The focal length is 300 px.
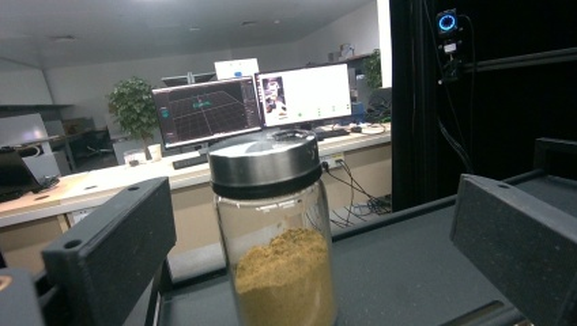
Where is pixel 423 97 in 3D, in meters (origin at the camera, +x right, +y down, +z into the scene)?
(0.577, -0.278, 1.238)

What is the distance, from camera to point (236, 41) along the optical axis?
17.488 ft

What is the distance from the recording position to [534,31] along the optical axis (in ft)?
3.12

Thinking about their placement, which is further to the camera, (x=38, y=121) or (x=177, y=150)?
(x=38, y=121)

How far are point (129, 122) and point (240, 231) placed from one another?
363.9 cm

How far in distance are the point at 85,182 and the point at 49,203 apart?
24.4cm

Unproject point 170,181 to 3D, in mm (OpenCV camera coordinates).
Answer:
(-534, 85, 1357)

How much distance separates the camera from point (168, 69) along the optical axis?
17.530 feet

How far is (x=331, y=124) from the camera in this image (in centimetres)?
205.5

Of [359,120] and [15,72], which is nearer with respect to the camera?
[359,120]

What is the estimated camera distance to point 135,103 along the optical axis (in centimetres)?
330.7

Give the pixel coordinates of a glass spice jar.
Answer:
(275, 230)

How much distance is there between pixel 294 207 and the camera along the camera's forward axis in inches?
5.48

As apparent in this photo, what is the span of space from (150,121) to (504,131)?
131.22 inches

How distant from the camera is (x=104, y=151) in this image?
4985 mm

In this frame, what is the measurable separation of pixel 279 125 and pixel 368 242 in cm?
169.7

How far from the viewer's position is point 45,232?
120.8 cm

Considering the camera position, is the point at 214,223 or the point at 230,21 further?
the point at 230,21
